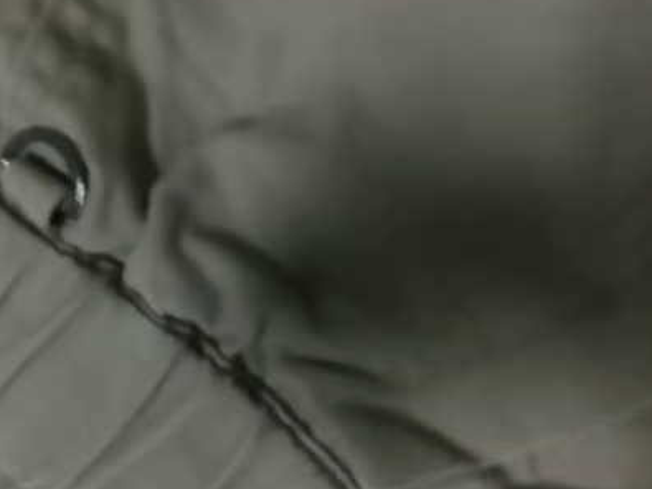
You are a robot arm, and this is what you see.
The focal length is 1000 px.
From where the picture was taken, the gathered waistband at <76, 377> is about eighteen centimetres away.
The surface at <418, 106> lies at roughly eighteen centimetres from the camera.
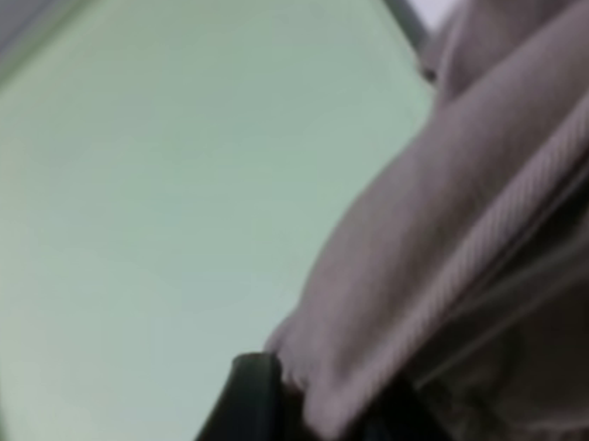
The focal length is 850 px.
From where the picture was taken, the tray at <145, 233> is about thirty-eight centimetres away.
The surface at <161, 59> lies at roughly forty centimetres from the camera.
